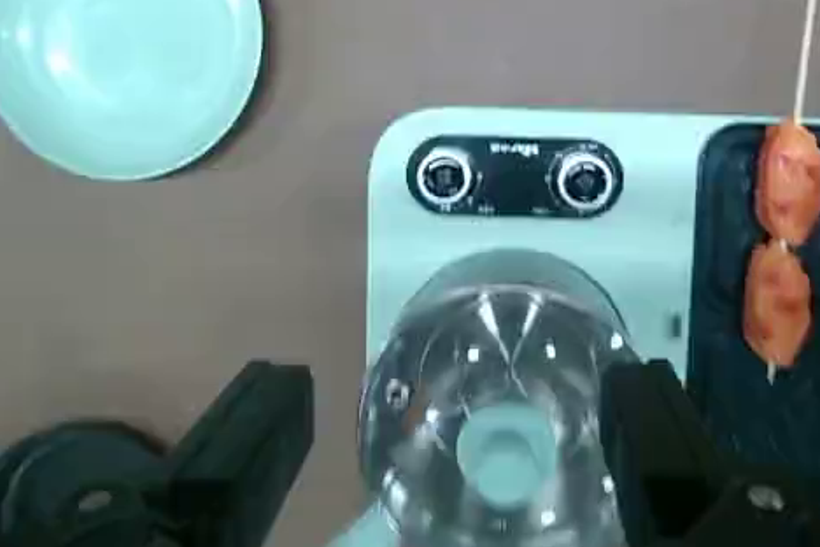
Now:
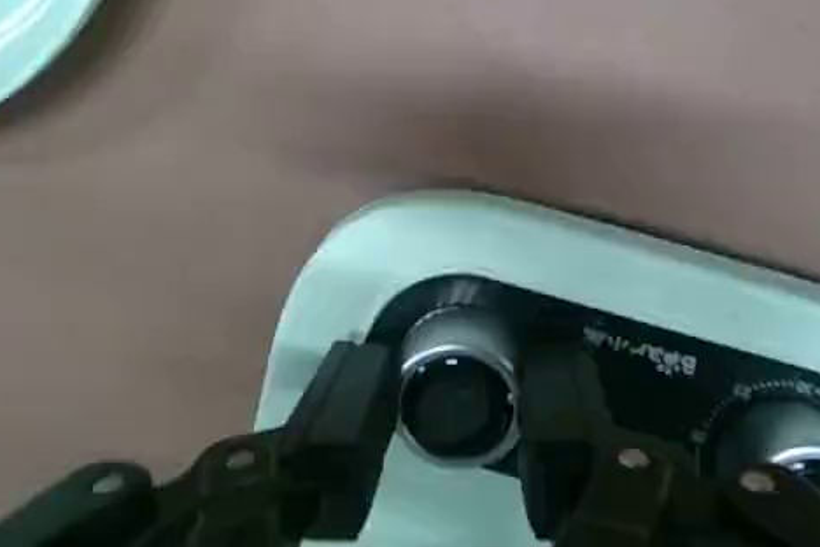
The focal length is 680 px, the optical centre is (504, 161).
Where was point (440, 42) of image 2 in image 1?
[407, 59]
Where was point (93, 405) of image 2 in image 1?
[286, 277]
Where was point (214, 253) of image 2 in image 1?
[328, 184]
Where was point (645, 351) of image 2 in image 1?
[516, 148]
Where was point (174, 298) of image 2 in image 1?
[314, 212]
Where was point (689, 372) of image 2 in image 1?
[535, 152]
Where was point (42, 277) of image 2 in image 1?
[249, 219]
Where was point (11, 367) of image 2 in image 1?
[243, 269]
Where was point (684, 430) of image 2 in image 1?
[541, 177]
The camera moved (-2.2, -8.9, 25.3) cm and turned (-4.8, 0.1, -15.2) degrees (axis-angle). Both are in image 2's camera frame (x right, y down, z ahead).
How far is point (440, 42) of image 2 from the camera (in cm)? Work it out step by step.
In image 1: (407, 59)
Lens distortion: small
Corrected for the turn = (407, 59) rotated by (4.8, -0.1, 15.2) degrees = (442, -22)
Parallax in y = -22 - 42 = -64 px
Pixels from centre = -22 - 161 = -183 px
Depth = (focal length * move down - pixels from centre * move ahead) / parallax = (680 * (-8.9) - (-183) * 25.3) / (-64) = (-6052 - (-4629.9)) / (-64) = -1422.1 / (-64) = 22.2 cm
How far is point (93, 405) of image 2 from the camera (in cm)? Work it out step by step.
In image 1: (286, 277)
Lens distortion: small
Corrected for the turn = (286, 277) rotated by (4.8, -0.1, 15.2) degrees = (271, 159)
Parallax in y = 159 - 405 = -246 px
Pixels from centre = 159 - 161 = -2 px
Depth = (focal length * move down - pixels from centre * move ahead) / parallax = (680 * (-8.9) - (-2) * 25.3) / (-246) = (-6052 - (-50.6)) / (-246) = -6001.4 / (-246) = 24.4 cm
